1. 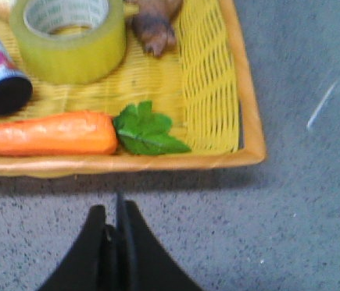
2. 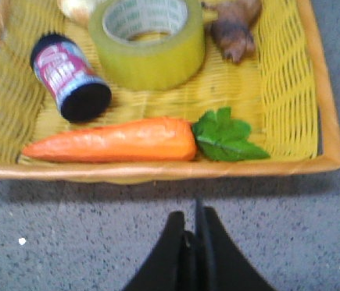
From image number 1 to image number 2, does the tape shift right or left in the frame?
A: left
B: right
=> B: right
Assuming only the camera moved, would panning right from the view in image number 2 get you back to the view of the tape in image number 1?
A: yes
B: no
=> A: yes
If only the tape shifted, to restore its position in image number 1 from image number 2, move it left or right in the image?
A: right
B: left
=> B: left
